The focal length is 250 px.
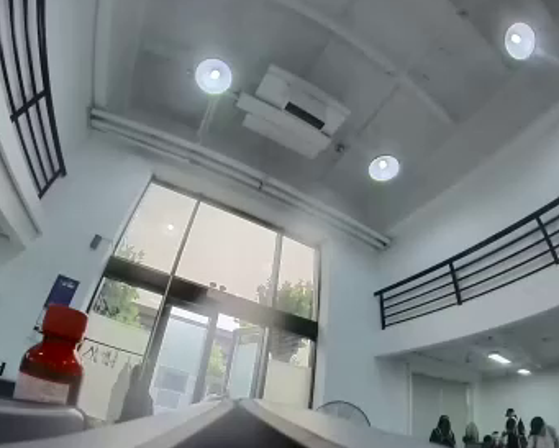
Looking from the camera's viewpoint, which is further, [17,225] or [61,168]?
[61,168]

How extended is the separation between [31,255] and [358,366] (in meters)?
5.067

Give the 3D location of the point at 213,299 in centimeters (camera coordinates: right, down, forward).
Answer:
(-93.3, 107.3, 333.2)

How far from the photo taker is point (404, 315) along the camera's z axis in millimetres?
4015

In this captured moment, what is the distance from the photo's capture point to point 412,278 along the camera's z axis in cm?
418.9

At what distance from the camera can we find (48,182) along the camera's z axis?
8.418ft

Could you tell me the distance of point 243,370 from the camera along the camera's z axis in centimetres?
302.7

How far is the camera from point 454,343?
10.287 ft

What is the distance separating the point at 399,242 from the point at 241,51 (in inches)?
178.66

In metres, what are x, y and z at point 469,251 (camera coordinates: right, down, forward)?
(2.984, 0.308, 3.471)

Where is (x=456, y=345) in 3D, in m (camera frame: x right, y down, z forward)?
(3.163, 1.921, 3.574)

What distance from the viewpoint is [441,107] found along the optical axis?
13.509 feet

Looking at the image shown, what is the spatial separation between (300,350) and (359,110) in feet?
13.980

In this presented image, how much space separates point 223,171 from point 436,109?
3903mm

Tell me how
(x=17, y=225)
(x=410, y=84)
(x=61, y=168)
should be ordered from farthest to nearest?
(x=410, y=84) > (x=61, y=168) > (x=17, y=225)

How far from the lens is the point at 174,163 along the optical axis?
158.73 inches

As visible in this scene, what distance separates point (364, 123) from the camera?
4.560 meters

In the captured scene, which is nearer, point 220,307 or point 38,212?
point 38,212

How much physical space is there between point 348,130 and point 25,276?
5.531 meters

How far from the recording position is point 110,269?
9.139 feet

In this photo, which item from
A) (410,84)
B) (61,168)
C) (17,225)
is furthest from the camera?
(410,84)

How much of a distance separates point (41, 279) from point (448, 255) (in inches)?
232.07

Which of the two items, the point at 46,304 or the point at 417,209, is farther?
the point at 417,209
